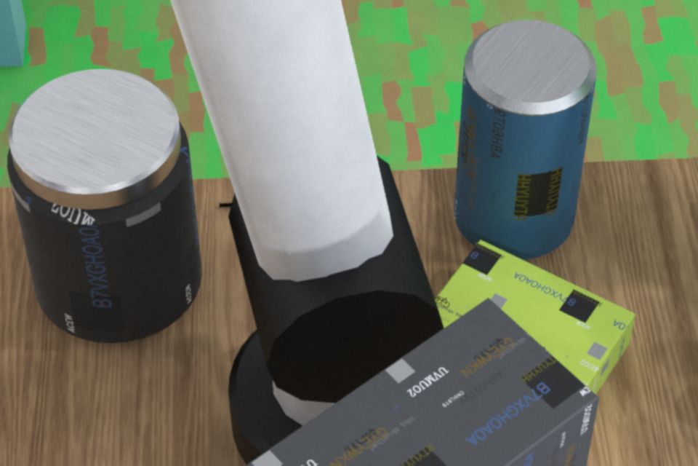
1. At what distance from the camera does the jar located at (105,204) appear? Tell me briefly.
Maybe 838 mm.
2. At what distance from the camera does the spot at (504,348) appear? Tell me briefly.
Maybe 654 mm.
3. At what distance from the camera does the spot at (563,399) appear? Tell me briefly.
Maybe 639 mm.
4. At what distance from the camera does the spot at (462,203) appear? Tell me briefly.
Maybe 945 mm.
5. At what distance from the camera does the can located at (523,136) appear? Tell me briefly.
Maybe 877 mm.
6. At what distance from the camera does the spot at (371,120) appear? Tell me briefly.
Maybe 2313 mm.
7. how far away is the spot at (334,38) from the camera in this shot
Tell me briefly.
Approximately 661 mm.
8. Using depth, how far is the jar located at (105,204) from the spot at (462,203)? Tell me briefly.
approx 206 mm
